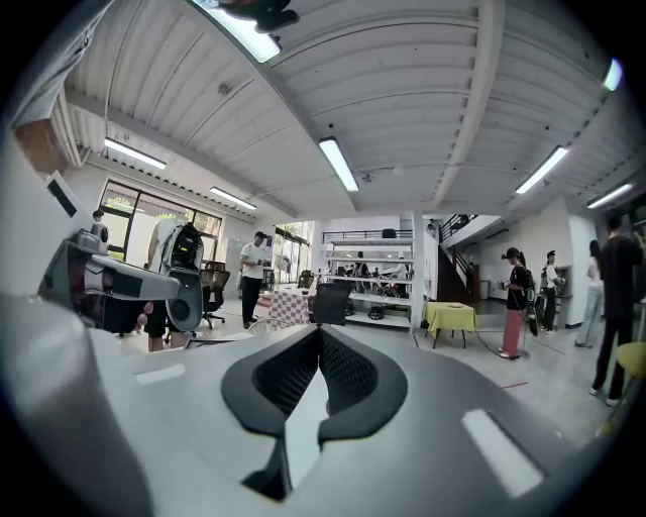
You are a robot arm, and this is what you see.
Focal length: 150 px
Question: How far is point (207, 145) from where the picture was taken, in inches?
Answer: 74.8 in.

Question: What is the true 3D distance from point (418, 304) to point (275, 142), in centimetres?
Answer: 414.0 cm.

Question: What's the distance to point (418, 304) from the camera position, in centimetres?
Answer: 296.4 cm.

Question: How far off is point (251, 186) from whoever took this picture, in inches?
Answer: 128.4 in.

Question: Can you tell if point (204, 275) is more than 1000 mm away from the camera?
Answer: Yes.

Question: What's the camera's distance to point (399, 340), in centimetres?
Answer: 233.7 cm.

